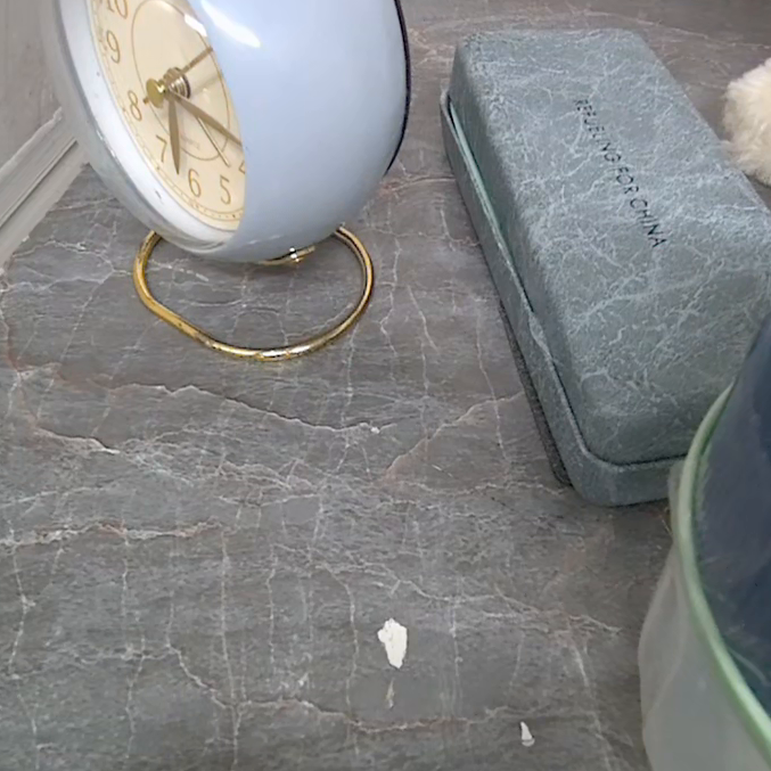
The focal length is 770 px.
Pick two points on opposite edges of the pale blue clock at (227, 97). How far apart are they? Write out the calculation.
True span ≈ 9.0 cm
Edge pixels: (64, 107), (409, 87)
Span in the image = sqrt((409 - 64)^2 + (107 - 87)^2) = 346 px
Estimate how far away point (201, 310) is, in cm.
22.7
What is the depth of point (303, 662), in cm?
16.7
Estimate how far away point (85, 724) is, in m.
0.158
